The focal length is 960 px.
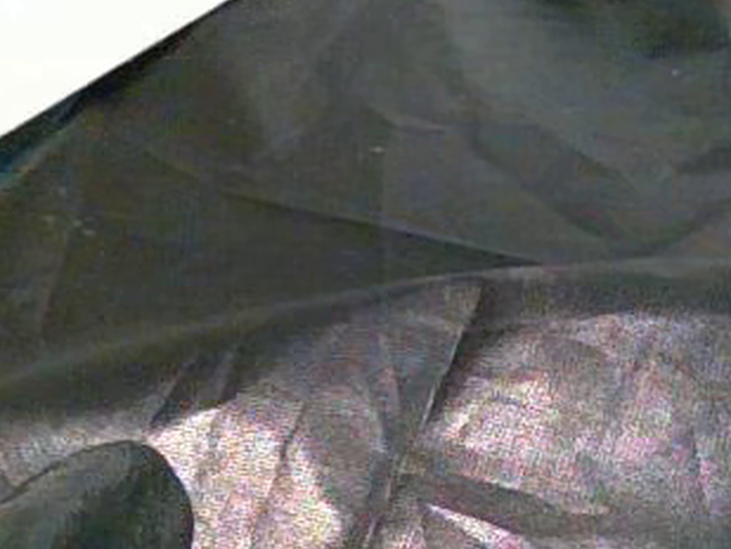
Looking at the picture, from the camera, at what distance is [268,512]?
0.494 ft

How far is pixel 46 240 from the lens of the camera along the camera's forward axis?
23.1cm

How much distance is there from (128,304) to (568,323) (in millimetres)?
91

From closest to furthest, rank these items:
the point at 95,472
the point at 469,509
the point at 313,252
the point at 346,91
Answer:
the point at 95,472, the point at 469,509, the point at 313,252, the point at 346,91

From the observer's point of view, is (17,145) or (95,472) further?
(17,145)

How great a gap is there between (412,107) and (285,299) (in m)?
0.116

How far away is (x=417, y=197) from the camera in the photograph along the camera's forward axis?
23.7 centimetres

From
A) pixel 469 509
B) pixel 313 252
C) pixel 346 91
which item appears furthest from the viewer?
pixel 346 91

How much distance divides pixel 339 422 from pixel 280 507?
1.8 cm

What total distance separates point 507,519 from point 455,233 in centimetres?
8.1

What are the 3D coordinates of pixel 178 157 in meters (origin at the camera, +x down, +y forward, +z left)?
(-0.033, 0.272, 0.052)

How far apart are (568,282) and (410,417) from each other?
0.043 m

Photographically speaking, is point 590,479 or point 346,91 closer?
point 590,479

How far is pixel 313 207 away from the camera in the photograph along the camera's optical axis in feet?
0.785

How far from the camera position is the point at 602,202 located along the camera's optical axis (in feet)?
0.730

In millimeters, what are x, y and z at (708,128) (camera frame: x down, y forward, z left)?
(-37, 248, -88)

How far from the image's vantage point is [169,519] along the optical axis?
95 mm

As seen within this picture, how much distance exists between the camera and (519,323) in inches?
6.91

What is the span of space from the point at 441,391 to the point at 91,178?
0.447 ft

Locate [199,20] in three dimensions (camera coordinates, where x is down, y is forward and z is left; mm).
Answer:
(-94, 361, 61)

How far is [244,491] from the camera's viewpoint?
0.153 meters

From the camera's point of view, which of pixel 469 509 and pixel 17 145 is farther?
pixel 17 145

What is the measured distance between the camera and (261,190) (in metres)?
0.251
